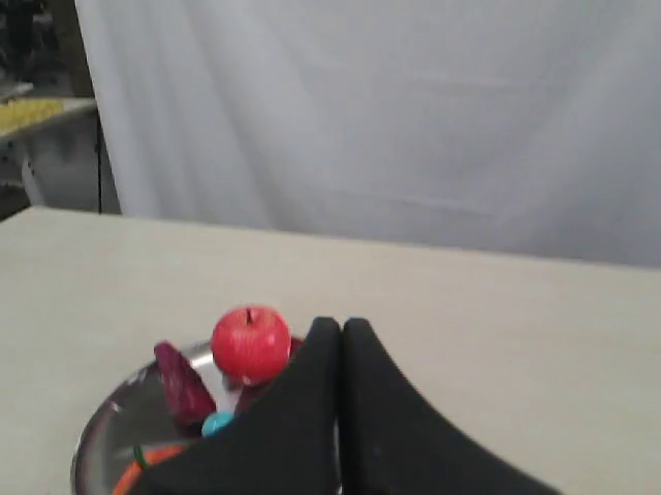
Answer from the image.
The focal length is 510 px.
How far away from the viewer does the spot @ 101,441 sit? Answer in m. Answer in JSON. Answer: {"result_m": 0.470}
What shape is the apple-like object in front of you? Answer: It is roughly round, like a ball.
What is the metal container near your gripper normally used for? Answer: It is normally used for holding or cooking food.
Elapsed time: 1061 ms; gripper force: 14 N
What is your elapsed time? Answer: The elapsed time is 1061 ms.
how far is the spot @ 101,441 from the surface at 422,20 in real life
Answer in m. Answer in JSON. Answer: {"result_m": 0.817}
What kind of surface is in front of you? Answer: A pale, plain tabletop
